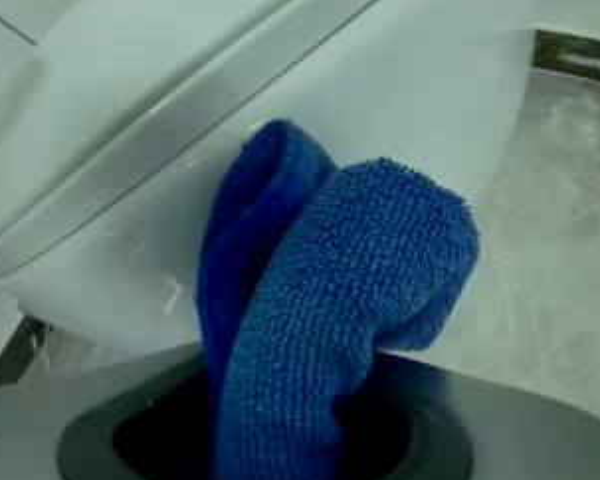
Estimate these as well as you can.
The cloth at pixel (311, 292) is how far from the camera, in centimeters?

Estimated at 6.8 cm.

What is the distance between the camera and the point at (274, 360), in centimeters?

Estimated at 6.6 cm.

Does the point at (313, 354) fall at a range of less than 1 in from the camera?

no

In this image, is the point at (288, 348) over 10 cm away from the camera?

no

